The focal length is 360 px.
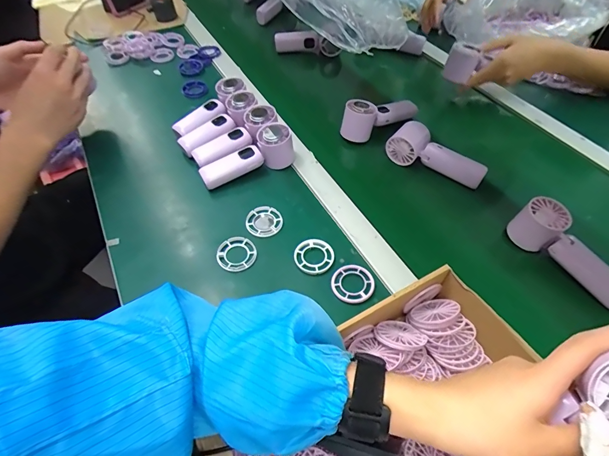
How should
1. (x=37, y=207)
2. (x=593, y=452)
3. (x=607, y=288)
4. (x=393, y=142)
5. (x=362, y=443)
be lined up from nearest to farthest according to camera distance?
1. (x=593, y=452)
2. (x=362, y=443)
3. (x=607, y=288)
4. (x=393, y=142)
5. (x=37, y=207)

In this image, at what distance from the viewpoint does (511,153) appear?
32.06 inches

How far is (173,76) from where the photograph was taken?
800 mm

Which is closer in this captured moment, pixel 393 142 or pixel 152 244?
pixel 152 244

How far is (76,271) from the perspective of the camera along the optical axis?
0.793 m

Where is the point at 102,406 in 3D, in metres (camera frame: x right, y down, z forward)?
(-0.127, 0.112, 0.224)

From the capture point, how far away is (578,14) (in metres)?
0.730

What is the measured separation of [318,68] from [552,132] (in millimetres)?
523

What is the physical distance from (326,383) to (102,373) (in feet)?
0.486

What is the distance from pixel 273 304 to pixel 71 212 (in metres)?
0.608

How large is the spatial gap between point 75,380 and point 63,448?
3.6cm

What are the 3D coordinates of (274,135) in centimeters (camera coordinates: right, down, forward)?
(-4.7, -14.5, 55.9)

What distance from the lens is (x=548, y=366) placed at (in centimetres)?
23.8

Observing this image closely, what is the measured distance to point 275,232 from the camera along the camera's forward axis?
1.662 feet

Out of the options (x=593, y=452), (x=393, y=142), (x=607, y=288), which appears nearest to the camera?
(x=593, y=452)

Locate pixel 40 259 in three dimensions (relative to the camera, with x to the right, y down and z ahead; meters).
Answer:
(-0.522, 0.061, 0.703)

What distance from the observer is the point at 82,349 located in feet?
0.760

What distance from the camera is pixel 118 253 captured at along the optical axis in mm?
488

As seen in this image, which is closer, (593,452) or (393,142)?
(593,452)

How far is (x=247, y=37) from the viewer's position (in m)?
0.994

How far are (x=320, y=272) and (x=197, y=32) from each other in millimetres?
789

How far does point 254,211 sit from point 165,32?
64.8 centimetres
